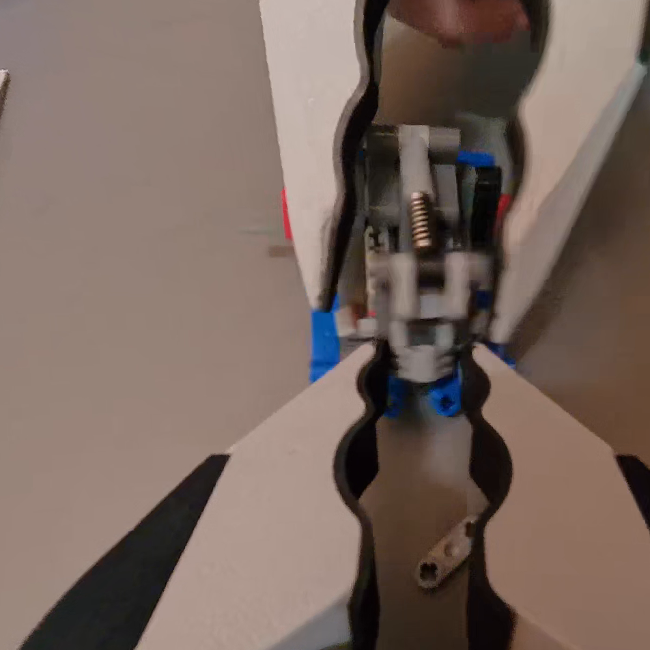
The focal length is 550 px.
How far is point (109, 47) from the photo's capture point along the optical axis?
261 mm

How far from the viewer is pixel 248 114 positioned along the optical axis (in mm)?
234

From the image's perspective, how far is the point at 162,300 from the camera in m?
0.196

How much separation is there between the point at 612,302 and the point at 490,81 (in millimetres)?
107

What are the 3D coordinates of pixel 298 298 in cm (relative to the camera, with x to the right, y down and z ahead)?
(-0.7, -0.7, 19.0)

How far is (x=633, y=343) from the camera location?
16.2 cm

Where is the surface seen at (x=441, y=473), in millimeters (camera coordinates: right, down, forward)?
(34, 44, 152)

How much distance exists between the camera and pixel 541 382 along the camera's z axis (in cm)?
16.1

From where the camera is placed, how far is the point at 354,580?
0.069 meters

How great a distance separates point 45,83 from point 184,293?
0.117 metres

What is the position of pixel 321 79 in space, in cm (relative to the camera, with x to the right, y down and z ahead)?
(0.1, -5.0, 12.6)

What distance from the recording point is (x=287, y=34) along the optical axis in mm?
128

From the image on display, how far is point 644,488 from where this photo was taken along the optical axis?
7.8 cm

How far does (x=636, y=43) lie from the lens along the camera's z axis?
0.111 metres
